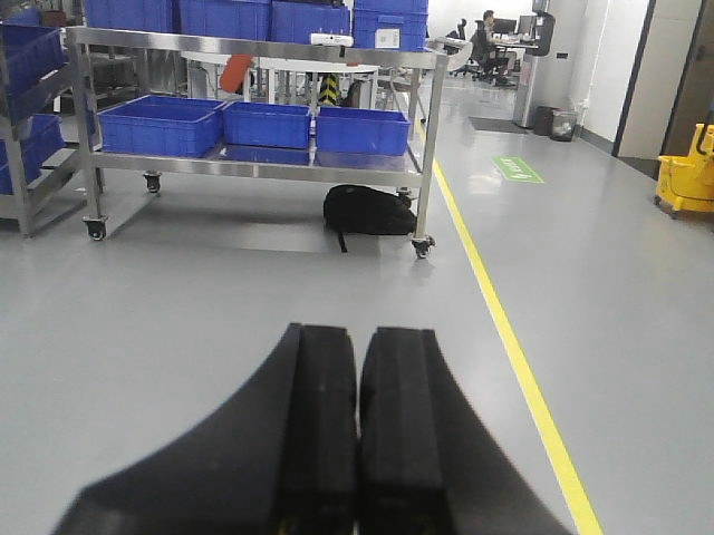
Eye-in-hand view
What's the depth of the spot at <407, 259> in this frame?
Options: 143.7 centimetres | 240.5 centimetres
240.5 centimetres
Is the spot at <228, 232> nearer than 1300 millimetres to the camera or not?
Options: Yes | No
No
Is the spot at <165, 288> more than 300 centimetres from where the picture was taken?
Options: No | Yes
No
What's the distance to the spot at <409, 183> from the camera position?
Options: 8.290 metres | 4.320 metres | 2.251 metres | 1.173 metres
2.251 metres
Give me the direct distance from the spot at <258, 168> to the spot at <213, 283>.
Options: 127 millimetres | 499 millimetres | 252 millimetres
499 millimetres
